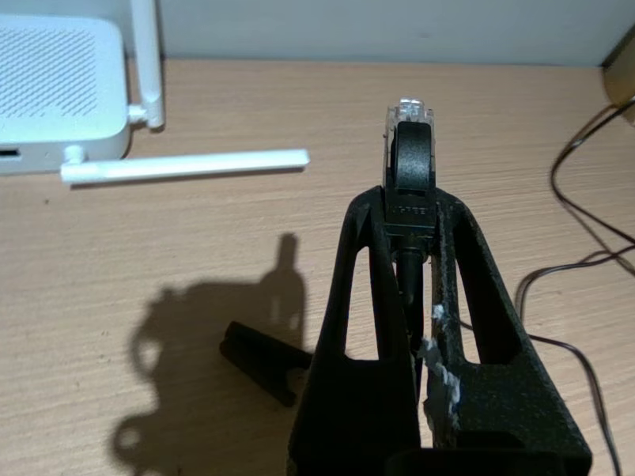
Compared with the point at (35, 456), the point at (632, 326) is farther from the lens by 0.11 meters.
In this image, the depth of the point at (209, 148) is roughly 0.44 meters.
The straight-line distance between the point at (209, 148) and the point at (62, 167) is 0.12 meters.
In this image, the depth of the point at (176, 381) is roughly 0.34 meters.
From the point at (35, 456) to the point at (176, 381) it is 0.08 meters.
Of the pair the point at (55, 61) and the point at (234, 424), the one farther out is the point at (55, 61).
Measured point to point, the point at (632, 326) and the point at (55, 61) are 0.51 meters apart.
